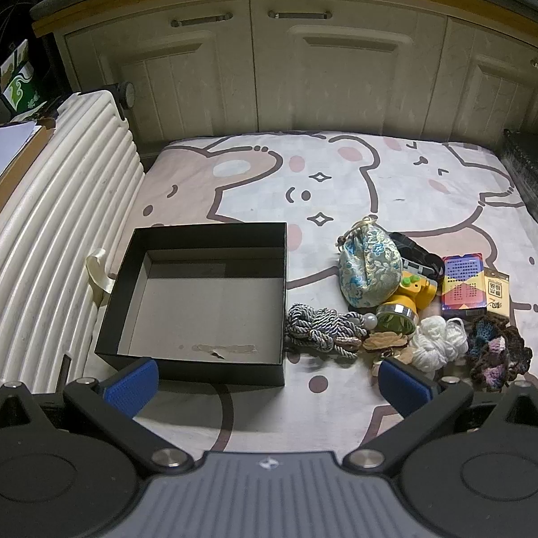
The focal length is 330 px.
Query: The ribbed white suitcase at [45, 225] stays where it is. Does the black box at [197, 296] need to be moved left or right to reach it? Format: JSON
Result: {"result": "left"}
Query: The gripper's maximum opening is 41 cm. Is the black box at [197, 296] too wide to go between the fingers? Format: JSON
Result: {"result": false}
